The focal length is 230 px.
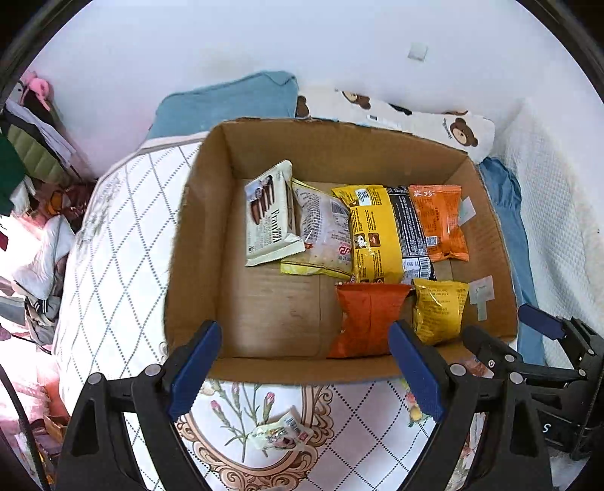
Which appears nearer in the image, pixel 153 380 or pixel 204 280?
pixel 153 380

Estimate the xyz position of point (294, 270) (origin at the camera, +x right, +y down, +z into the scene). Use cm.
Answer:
(-1.2, 1.9, 27.1)

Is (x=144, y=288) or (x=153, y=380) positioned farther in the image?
(x=144, y=288)

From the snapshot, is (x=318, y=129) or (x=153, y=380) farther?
(x=318, y=129)

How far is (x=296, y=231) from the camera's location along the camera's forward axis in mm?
267

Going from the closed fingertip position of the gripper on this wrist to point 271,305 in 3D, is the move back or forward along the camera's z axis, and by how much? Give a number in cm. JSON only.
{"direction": "forward", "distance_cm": 13.3}

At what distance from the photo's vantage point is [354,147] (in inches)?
10.41

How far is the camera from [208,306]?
0.745 feet

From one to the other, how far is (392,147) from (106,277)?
450 mm

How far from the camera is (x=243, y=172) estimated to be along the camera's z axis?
0.30m

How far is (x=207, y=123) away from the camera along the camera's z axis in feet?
2.75

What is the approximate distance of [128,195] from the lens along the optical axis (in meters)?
0.31

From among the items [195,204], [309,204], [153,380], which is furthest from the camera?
[309,204]

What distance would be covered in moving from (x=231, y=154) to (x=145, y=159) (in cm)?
21.9

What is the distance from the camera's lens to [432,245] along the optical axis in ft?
0.95

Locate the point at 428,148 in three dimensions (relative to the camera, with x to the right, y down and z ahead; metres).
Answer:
(0.165, -0.141, 0.254)

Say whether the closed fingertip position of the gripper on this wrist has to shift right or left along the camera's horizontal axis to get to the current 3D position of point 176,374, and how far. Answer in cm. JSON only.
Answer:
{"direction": "left", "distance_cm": 4.7}

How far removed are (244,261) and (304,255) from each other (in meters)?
0.07

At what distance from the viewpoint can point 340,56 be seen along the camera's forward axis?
77.6cm

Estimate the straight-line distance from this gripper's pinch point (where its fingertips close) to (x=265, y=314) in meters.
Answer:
0.14

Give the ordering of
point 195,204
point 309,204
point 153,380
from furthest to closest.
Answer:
point 309,204, point 195,204, point 153,380

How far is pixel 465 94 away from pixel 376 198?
49.24 inches

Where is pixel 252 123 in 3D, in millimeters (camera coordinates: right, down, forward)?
(-61, -151, 233)

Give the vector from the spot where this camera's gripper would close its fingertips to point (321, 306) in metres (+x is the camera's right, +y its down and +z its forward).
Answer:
(0.019, 0.027, 0.138)

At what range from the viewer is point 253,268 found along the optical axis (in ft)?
0.91

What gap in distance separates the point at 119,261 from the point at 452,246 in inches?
19.16

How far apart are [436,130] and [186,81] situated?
127.3cm
